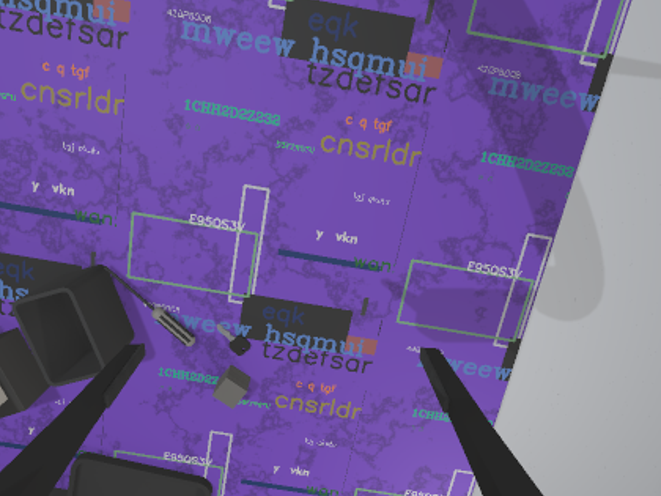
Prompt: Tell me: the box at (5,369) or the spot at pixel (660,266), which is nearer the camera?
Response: The box at (5,369) is closest.

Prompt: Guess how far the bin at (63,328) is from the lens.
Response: I'd say 46.6 centimeters.

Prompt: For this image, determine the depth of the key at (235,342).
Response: Somewhere near 50.1 centimeters.

